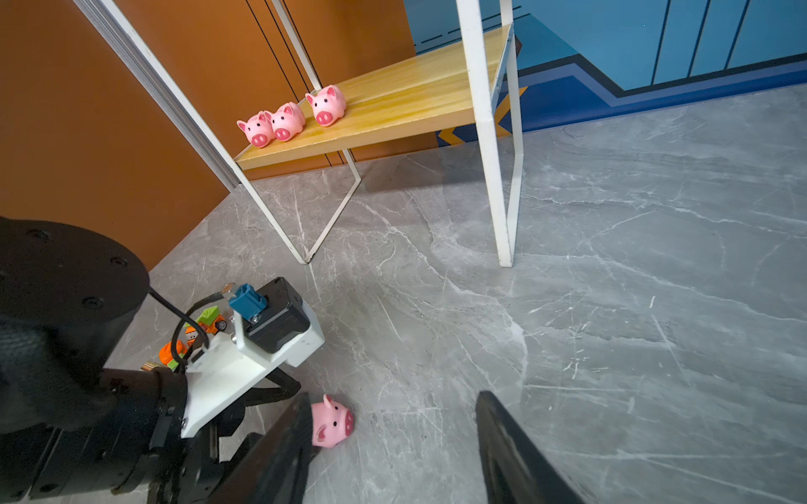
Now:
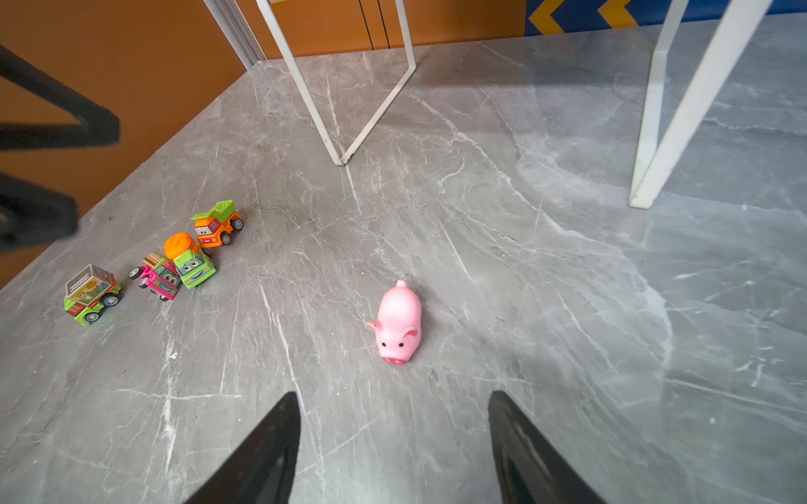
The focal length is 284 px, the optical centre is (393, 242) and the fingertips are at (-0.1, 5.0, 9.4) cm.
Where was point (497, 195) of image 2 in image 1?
[418, 271]
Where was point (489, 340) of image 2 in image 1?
[412, 382]
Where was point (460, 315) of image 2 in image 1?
[392, 367]
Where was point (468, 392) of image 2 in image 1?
[398, 425]
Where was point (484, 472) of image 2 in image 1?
[410, 484]
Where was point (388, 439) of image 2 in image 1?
[341, 477]
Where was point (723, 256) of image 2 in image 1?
[556, 293]
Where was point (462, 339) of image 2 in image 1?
[394, 386]
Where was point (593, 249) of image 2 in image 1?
[479, 301]
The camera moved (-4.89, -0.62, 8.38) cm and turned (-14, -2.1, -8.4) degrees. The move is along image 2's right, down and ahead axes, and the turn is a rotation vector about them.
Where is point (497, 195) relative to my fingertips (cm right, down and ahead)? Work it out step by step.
In image 1: (418, 271)
Lens distortion: small
Corrected for the turn = (418, 271) rotated by (14, 2.1, 8.4) degrees = (429, 206)
Disparity in x = 429 - 497 = -68 px
Pixels from centre = 429 - 393 = 36 px
Depth = (focal length × move right - pixels from centre × move ahead) / disparity = (284 × (-4.89) - 36 × 8.38) / (-68) = (-1388.76 - 301.68) / (-68) = -1690.44 / (-68) = 24.9 cm
Right of the camera ≈ 9.2 cm
Down from the camera ≈ -3.9 cm
Offset = (right, down, depth) - fingertips = (9.2, -3.9, 24.9) - (-0.1, 5.0, 9.4) = (9.3, -8.9, 15.5) cm
Between the fingers? no
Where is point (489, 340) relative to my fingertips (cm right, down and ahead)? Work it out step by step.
In image 1: (412, 382)
Lens distortion: small
Corrected for the turn = (412, 382) rotated by (14, 2.1, 8.4) degrees = (406, 306)
Disparity in x = 406 - 489 = -83 px
Pixels from centre = 406 - 393 = 13 px
Depth = (focal length × move right - pixels from centre × move ahead) / disparity = (284 × (-4.89) - 13 × 8.38) / (-83) = (-1388.76 - 108.94) / (-83) = -1497.7 / (-83) = 18.0 cm
Right of the camera ≈ 6.1 cm
Down from the camera ≈ 5.8 cm
Offset = (right, down, depth) - fingertips = (6.1, 5.8, 18.0) - (-0.1, 5.0, 9.4) = (6.2, 0.8, 8.6) cm
Between the fingers? no
